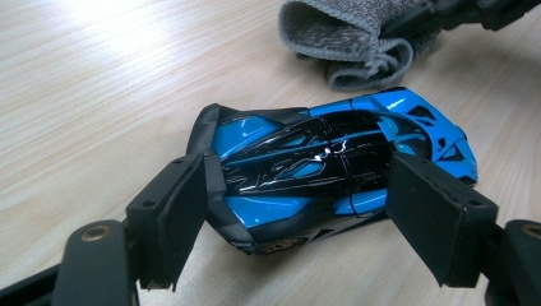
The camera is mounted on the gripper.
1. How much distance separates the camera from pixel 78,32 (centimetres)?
about 20.2 centimetres
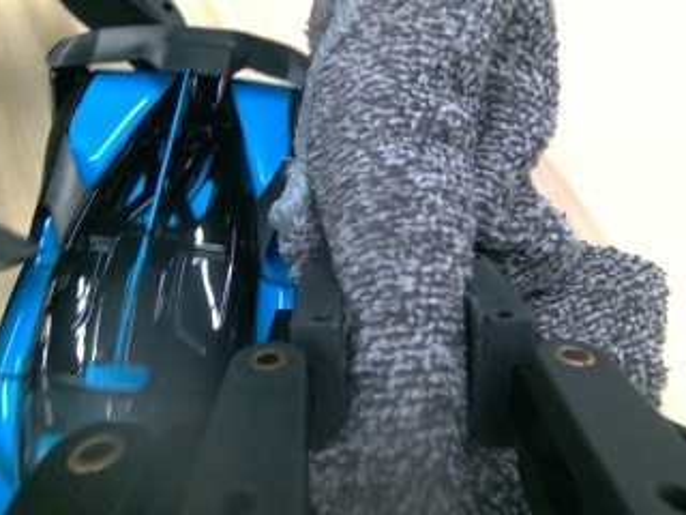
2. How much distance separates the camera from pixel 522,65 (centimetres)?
about 9.3 centimetres
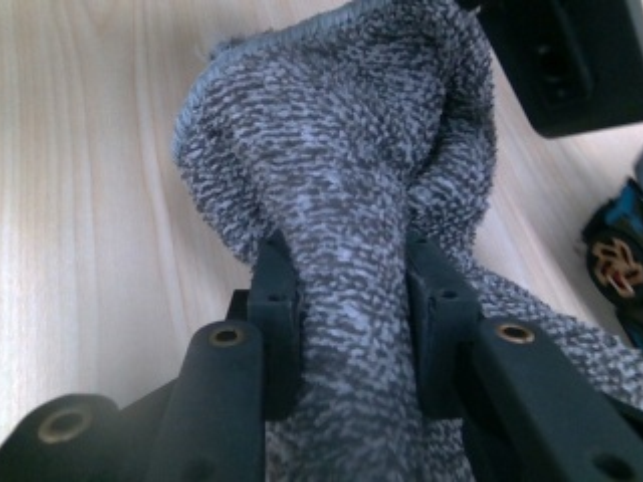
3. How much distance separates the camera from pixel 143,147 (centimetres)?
about 15.0 centimetres
